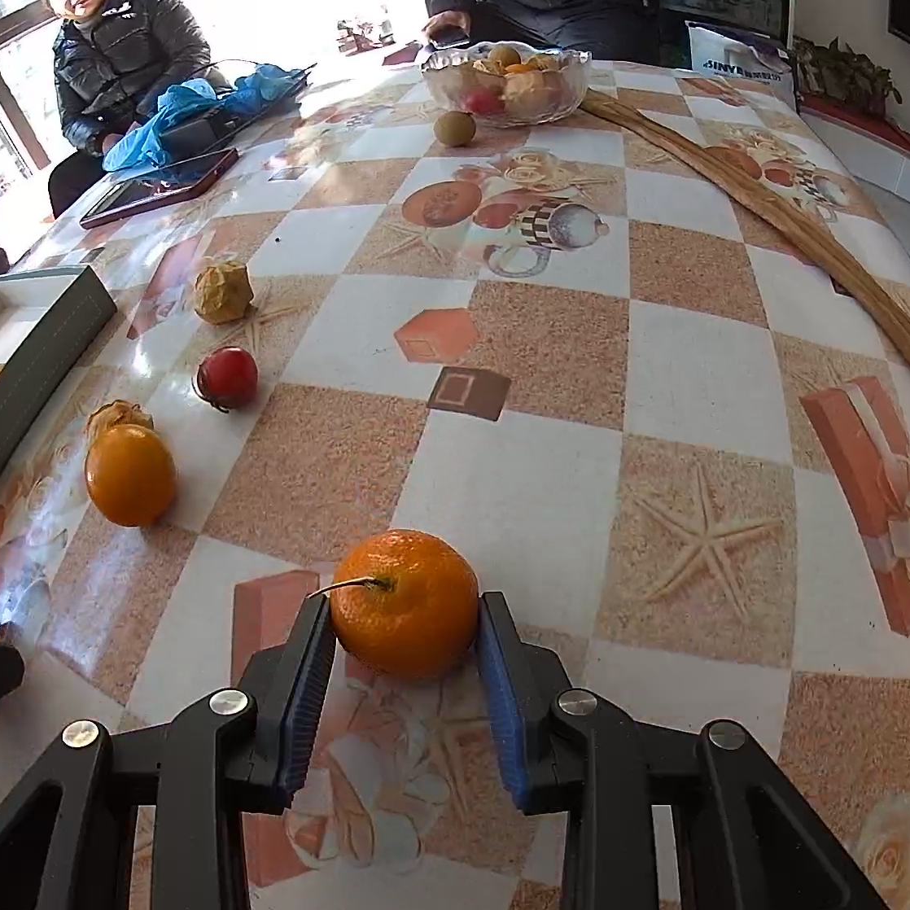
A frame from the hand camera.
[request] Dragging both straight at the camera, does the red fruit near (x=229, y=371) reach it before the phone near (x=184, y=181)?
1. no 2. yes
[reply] 2
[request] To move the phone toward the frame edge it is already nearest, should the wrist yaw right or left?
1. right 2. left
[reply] 1
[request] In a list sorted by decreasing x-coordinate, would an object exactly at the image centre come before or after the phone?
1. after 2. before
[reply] 2
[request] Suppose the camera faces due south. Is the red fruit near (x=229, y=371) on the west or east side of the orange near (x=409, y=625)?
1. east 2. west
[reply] 1
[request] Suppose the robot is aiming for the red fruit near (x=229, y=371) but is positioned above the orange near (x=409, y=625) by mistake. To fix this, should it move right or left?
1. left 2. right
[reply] 1
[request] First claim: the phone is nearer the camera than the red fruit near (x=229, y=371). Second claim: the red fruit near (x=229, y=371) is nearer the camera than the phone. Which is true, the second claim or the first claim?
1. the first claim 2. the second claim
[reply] 2
